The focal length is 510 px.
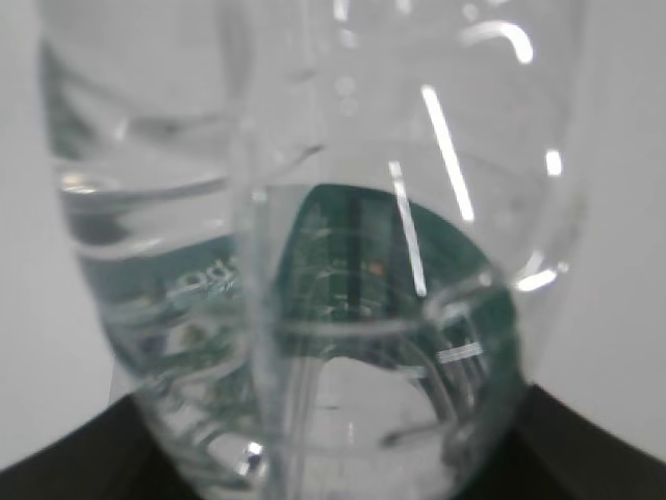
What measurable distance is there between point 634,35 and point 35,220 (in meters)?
0.387

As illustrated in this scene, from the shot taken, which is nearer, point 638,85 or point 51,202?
point 638,85

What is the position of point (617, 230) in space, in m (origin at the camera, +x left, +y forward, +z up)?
(-0.137, 0.250, 0.000)

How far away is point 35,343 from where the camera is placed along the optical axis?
1.157 ft

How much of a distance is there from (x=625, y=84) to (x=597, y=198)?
5.7cm

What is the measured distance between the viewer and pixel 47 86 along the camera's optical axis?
363 mm

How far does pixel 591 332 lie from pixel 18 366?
0.359m

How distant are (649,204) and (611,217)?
1.8 centimetres

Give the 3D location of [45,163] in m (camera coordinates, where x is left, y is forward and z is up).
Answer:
(0.206, 0.366, 0.049)

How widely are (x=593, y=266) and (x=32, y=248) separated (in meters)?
0.357

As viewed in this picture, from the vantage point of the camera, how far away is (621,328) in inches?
9.60

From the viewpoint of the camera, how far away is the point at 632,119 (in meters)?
0.251

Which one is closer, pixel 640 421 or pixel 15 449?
pixel 640 421

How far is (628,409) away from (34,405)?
1.181ft

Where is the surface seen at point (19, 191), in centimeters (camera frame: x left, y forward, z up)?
(21.5, 35.0, 2.7)

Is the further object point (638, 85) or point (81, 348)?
point (81, 348)

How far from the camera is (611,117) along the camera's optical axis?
26.1cm

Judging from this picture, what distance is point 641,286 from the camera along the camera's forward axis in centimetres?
23.9

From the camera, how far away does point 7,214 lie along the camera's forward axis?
0.339 m

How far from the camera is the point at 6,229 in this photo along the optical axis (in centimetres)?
33.8

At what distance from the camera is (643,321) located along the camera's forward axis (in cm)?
23.8
